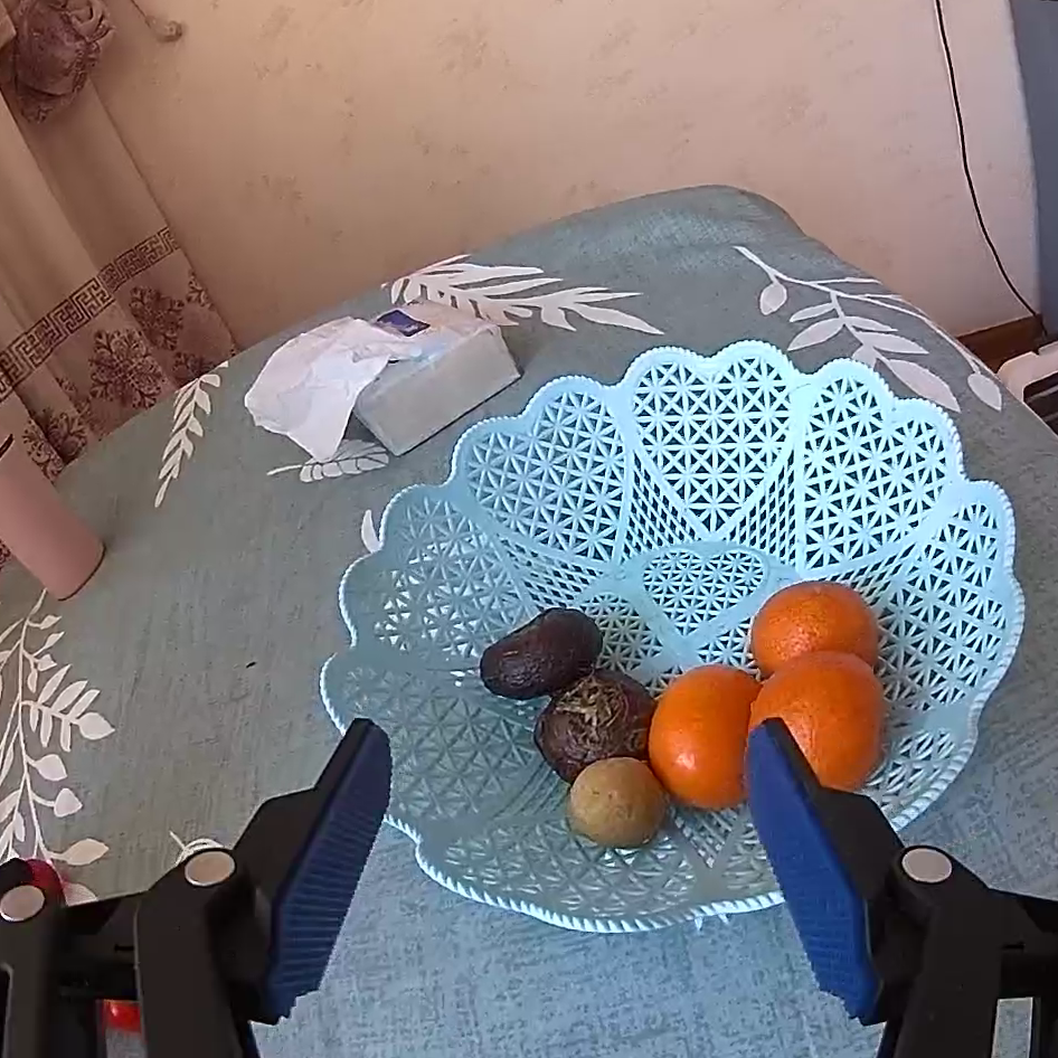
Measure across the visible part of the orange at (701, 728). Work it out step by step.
Real size ≈ 3.9 cm
Endpoints: (690, 805), (711, 665)
Apparent size = √((711 − 690)² + (805 − 665)²) = 142 px
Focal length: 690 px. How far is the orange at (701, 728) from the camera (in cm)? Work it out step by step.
Depth = focal length × real size ÷ apparent size = 690 × 3.9 ÷ 142 = 19.0 cm
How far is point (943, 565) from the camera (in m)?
0.188
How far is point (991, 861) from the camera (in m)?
0.146
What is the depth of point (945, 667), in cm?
16.8
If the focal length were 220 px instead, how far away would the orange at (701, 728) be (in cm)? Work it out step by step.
Depth = focal length × real size ÷ apparent size = 220 × 3.9 ÷ 142 = 6.0 cm
